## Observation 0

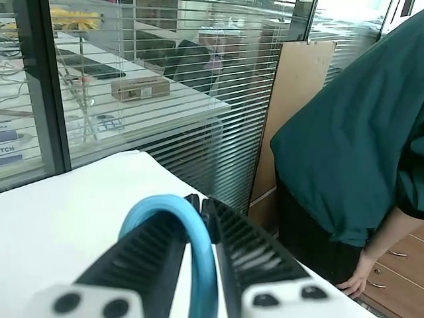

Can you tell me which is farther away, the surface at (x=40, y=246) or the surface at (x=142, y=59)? surface at (x=142, y=59)
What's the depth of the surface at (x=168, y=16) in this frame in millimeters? 722
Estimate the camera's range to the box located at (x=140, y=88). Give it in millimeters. 756
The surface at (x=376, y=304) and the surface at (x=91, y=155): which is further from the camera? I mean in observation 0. surface at (x=376, y=304)
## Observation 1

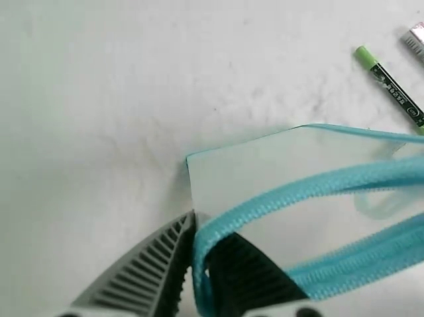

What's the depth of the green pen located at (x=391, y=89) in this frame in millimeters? 300
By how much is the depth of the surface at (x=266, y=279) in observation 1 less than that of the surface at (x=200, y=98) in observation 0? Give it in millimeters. 849
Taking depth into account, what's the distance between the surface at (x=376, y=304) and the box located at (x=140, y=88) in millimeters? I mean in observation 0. 1361
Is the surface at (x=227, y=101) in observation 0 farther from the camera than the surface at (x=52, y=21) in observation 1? Yes.
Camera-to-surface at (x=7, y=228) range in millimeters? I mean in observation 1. 303
